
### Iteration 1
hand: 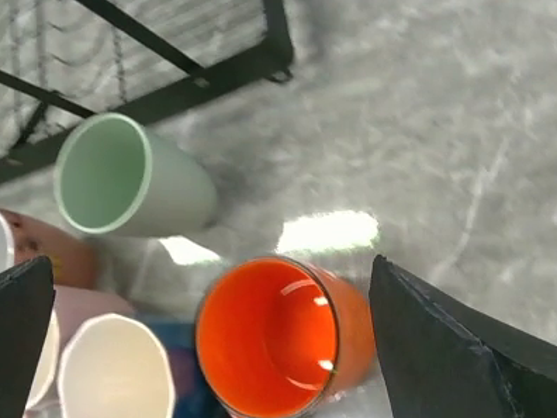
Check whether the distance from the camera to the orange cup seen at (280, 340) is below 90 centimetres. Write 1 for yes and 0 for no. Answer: 1

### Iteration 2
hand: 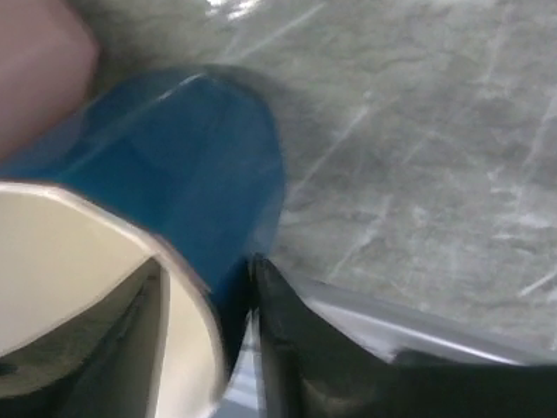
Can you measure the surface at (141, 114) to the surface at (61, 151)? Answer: 3.0 centimetres
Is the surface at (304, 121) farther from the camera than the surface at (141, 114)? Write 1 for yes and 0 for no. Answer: 1

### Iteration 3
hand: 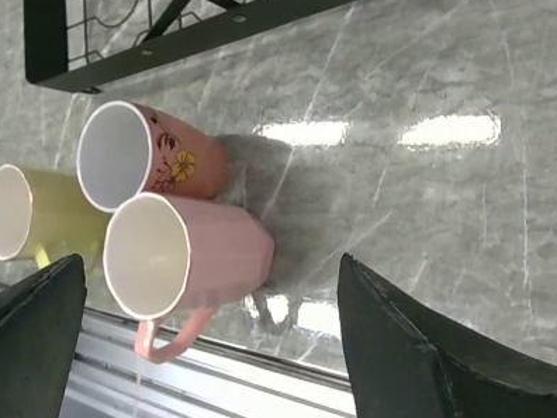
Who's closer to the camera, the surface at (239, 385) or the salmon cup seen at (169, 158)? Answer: The salmon cup seen at (169, 158)
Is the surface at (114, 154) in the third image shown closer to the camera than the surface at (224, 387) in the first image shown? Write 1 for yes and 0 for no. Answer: 0

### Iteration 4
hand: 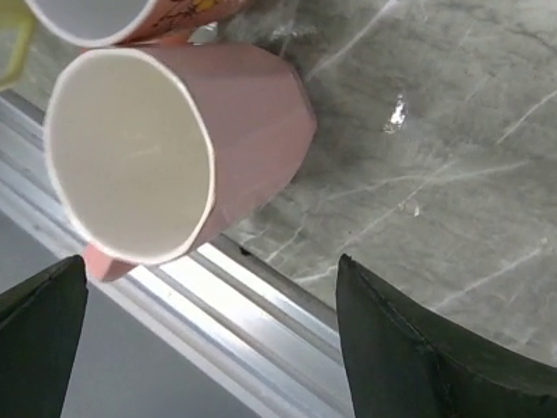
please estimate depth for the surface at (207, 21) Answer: 23.3 centimetres
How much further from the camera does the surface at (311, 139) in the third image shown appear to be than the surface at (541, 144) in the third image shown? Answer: 8.2 centimetres

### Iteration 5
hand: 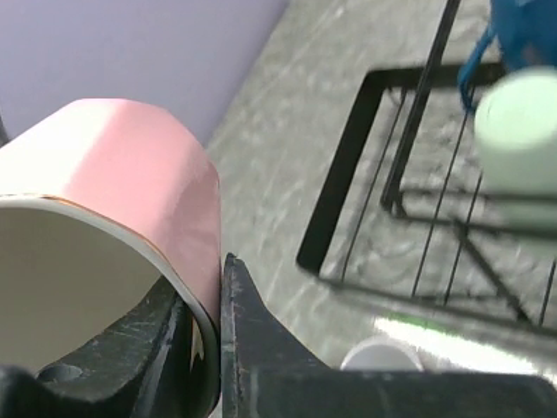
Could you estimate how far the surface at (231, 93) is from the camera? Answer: 100.8 centimetres
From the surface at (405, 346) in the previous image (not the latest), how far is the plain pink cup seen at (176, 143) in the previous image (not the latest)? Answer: 15.9 centimetres

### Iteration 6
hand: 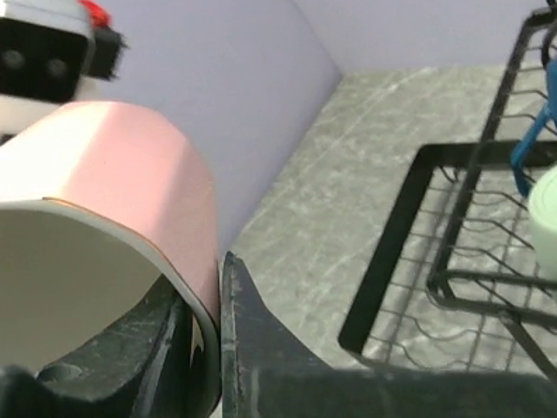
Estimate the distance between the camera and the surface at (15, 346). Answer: 15.1 centimetres
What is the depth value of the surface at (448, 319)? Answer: 63.1 centimetres
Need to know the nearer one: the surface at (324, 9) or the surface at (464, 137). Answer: The surface at (464, 137)
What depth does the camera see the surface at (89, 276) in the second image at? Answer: 15.6 centimetres
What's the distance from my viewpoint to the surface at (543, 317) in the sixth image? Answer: 33.0 centimetres
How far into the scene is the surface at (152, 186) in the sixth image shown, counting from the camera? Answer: 12.9 centimetres
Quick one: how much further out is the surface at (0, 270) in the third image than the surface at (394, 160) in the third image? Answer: 26.3 centimetres
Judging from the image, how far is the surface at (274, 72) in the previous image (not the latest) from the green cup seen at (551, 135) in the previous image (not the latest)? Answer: 71.4 centimetres
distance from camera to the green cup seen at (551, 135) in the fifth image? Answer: 29.3 centimetres
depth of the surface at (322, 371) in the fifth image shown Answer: 3.4 centimetres
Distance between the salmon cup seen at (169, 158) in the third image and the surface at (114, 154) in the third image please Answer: 6.7 centimetres
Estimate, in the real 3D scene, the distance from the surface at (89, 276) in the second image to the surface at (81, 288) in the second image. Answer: 0.5 centimetres
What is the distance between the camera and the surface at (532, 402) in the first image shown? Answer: 7.2 centimetres
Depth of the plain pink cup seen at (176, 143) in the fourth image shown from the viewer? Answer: 22.8 centimetres
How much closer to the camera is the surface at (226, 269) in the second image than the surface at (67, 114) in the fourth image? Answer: 8.2 centimetres
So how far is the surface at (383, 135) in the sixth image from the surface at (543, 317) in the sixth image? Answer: 59.1 centimetres
